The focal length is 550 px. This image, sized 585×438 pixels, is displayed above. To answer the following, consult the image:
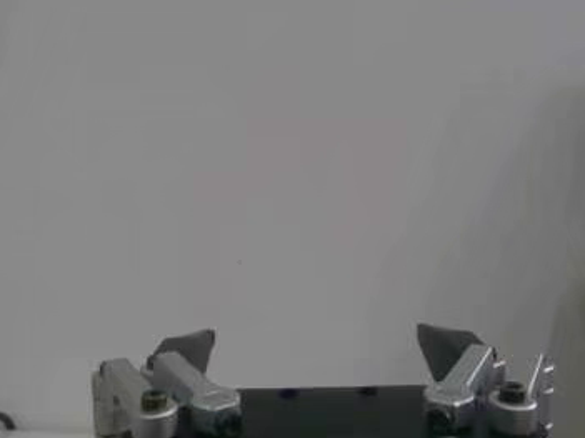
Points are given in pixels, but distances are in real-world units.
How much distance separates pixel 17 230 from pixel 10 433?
0.197m

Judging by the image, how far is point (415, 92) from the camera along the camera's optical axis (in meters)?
0.613

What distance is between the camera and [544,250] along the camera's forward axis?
0.648 metres

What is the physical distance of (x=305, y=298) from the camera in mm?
597

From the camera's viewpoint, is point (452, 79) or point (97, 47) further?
point (452, 79)

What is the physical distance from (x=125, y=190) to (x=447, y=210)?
35.3cm

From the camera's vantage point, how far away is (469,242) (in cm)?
63.0

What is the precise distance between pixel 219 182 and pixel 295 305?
15.5cm

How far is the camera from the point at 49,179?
0.549m

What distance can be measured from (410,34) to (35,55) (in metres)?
0.393

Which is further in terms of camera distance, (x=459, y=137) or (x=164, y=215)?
(x=459, y=137)

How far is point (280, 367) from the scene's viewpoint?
59.4cm

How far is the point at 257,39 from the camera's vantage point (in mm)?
578

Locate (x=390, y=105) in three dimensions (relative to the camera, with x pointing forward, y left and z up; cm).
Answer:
(60.9, -10.9, 12.6)

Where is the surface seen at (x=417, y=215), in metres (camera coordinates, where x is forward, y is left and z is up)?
(0.618, -0.141, 0.004)

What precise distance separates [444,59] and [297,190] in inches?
8.90

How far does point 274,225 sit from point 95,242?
0.599ft

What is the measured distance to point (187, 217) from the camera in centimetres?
57.3

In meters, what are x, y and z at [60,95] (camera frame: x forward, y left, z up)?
(0.546, 0.229, 0.122)

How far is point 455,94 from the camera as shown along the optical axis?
623 millimetres
